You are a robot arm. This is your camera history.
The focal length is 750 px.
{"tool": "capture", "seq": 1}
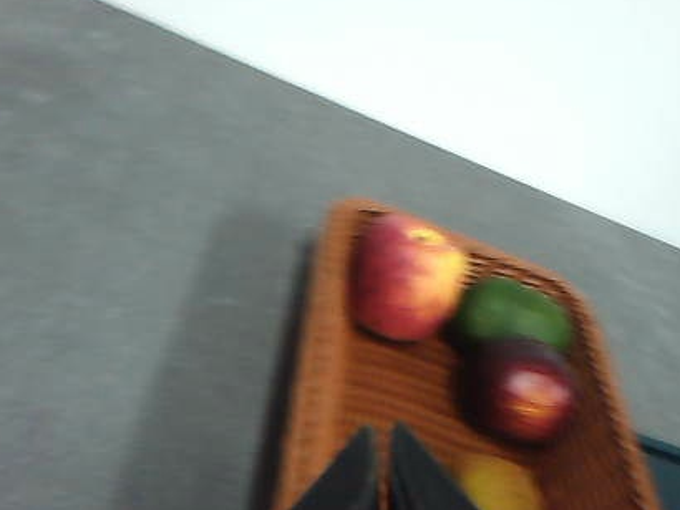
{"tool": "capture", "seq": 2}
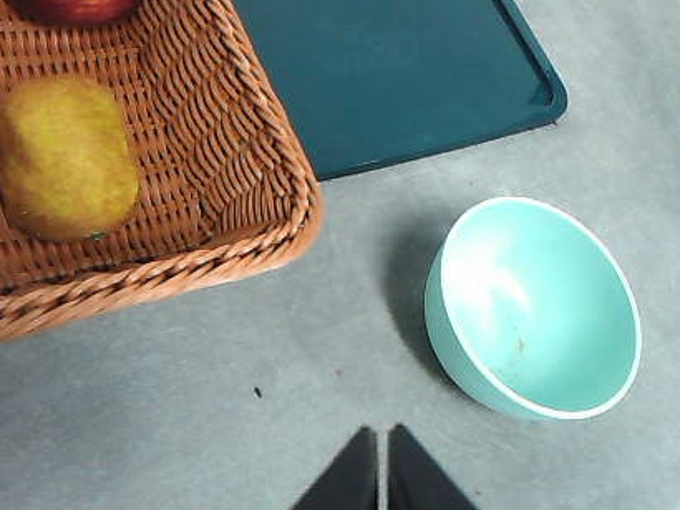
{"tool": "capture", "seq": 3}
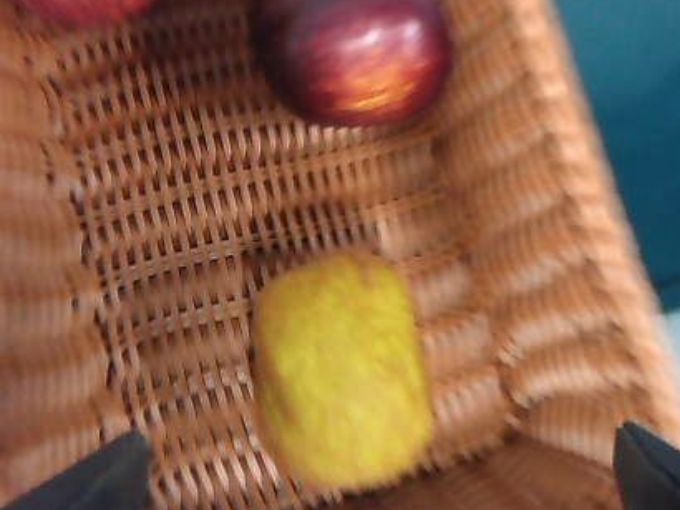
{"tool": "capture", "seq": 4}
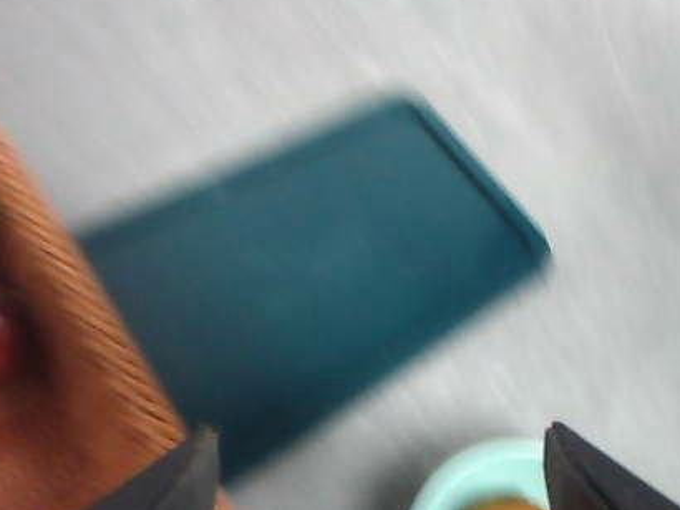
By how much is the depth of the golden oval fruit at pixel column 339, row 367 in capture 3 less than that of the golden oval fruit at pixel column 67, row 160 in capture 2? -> 3.6 inches
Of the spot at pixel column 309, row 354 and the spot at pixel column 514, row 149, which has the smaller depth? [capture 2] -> The spot at pixel column 309, row 354
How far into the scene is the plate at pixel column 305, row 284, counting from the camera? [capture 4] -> 17.0 inches
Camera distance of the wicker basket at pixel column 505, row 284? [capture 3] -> 10.1 inches
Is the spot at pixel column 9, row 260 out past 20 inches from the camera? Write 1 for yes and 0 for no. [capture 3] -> 0
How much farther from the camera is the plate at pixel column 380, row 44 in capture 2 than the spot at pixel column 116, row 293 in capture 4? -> 3.0 inches
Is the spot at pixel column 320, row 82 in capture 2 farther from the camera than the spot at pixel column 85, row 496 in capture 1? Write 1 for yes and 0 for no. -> 1
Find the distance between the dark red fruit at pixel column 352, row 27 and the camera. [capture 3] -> 9.0 inches
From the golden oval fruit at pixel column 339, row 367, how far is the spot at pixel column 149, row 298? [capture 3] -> 3.2 inches
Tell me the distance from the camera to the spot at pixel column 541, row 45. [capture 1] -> 28.4 inches
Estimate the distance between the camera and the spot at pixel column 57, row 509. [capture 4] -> 13.6 inches
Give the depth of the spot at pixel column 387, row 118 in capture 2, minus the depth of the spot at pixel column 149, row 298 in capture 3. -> 7.8 inches
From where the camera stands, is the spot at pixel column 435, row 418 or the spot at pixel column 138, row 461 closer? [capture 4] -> The spot at pixel column 138, row 461
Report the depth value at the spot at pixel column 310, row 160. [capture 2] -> 16.5 inches
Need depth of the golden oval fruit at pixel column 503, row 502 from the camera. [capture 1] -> 13.1 inches
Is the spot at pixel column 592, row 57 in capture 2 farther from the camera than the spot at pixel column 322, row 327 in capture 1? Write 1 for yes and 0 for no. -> 1
